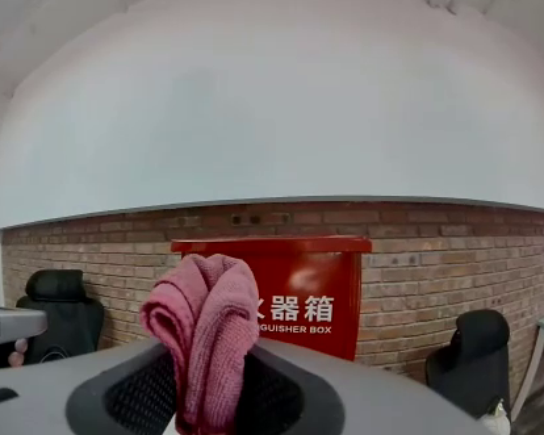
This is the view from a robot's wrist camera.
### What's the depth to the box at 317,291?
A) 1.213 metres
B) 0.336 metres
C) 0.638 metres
B)

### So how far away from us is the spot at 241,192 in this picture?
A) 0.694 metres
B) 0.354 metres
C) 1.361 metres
A)

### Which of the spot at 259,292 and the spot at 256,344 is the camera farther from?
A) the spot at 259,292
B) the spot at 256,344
A)

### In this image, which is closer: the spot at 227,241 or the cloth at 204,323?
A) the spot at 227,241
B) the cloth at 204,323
B)

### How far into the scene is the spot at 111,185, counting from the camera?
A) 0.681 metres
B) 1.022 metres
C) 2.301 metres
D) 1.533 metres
A)

